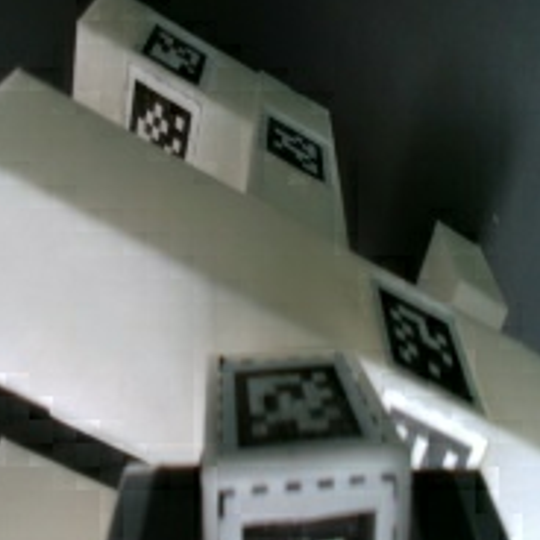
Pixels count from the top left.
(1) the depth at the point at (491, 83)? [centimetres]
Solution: 18.4 cm
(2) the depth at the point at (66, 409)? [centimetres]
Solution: 10.4 cm
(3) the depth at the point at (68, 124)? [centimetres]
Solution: 10.9 cm
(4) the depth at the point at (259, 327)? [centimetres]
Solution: 9.9 cm
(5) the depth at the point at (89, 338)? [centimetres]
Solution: 9.9 cm
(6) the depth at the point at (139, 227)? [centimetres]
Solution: 9.7 cm
